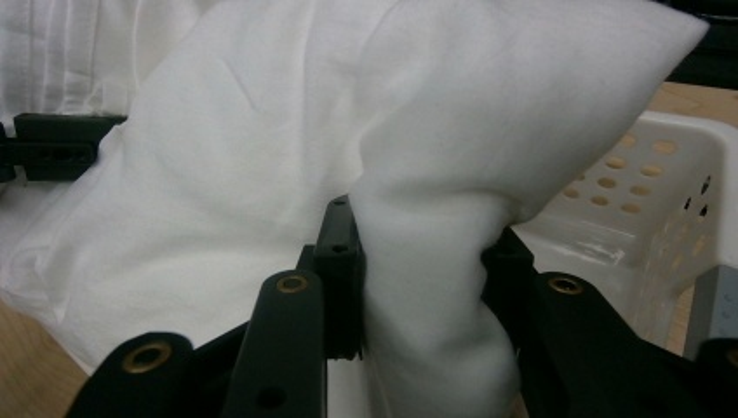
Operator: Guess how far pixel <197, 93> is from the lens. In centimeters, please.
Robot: Roughly 11.0 centimeters from the viewpoint.
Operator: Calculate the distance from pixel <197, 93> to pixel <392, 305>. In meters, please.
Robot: Looks like 0.085 meters.
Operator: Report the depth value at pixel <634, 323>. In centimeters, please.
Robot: The camera is 18.8 centimeters from pixel <634, 323>.
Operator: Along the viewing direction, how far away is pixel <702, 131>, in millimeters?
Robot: Pixel <702, 131> sits about 156 millimeters away.
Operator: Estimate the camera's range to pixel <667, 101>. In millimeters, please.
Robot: Around 265 millimeters.
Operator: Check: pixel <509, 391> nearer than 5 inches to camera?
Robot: Yes.
